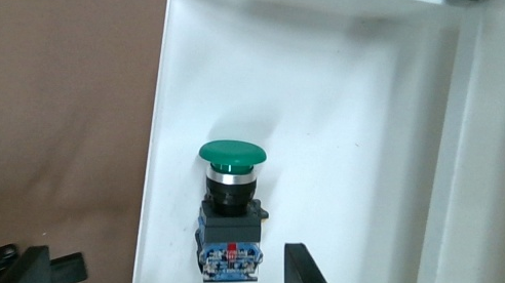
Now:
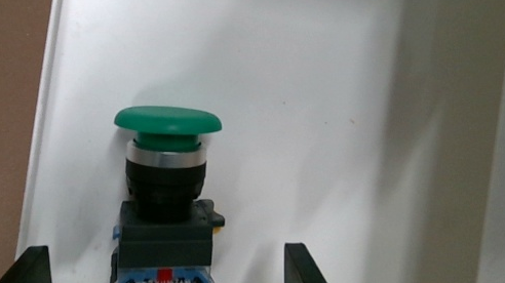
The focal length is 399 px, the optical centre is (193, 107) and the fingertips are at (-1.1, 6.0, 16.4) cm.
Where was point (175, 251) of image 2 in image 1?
[237, 233]
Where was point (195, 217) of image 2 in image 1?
[249, 212]
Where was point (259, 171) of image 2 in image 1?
[292, 180]
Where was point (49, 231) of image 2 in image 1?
[156, 219]
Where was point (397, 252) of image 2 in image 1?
[392, 235]
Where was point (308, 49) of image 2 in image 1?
[327, 96]
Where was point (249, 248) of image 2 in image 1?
[285, 229]
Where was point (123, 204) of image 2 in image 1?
[203, 202]
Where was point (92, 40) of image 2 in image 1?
[182, 97]
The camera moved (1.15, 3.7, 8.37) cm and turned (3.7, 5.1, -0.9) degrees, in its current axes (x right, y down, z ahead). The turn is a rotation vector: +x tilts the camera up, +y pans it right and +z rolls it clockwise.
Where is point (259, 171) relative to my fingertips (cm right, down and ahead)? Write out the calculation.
Match in image 1: (292, 180)
Lens distortion: small
Corrected for the turn = (292, 180) rotated by (-3.7, -5.1, 0.9) degrees = (255, 207)
Shift in y = 207 - 171 = 36 px
Pixels from centre = 207 - 107 = 100 px
Depth = (focal length × move down - pixels from centre × move ahead) / shift = (399 × 3.7 - 100 × 8.37) / 36 = (1476.3 - 837) / 36 = 639.3 / 36 = 17.8 cm
Right of the camera = (x - centre x) × depth / focal length = (259 - 193) × 17.8 / 399 = 2.9 cm
Down from the camera = (y - centre y) × depth / focal length = (171 - 107) × 17.8 / 399 = 2.9 cm
Offset = (right, down, depth) - fingertips = (2.9, 2.9, 17.8) - (-1.1, 6.0, 16.4) = (4.0, -3.1, 1.4) cm
Is that point where the fingertips would close? no
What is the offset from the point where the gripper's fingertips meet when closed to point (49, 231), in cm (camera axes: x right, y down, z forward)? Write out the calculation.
Match in image 1: (156, 219)
Lens distortion: small
Corrected for the turn = (156, 219) rotated by (-3.7, -5.1, 0.9) degrees = (117, 248)
Shift in x = 117 - 49 = 68 px
Pixels from centre = 117 - 193 = -76 px
Depth = (focal length × move right - pixels from centre × move ahead) / shift = (399 × 1.15 - (-76) × 8.37) / 68 = (458.85 - (-636.12)) / 68 = 1094.97 / 68 = 16.1 cm
Right of the camera = (x - centre x) × depth / focal length = (49 - 193) × 16.1 / 399 = -5.8 cm
Down from the camera = (y - centre y) × depth / focal length = (231 - 107) × 16.1 / 399 = 5.0 cm
Offset = (right, down, depth) - fingertips = (-5.8, 5.0, 16.1) - (-1.1, 6.0, 16.4) = (-4.7, -1.0, -0.3) cm
Is that point where the fingertips would close? maybe
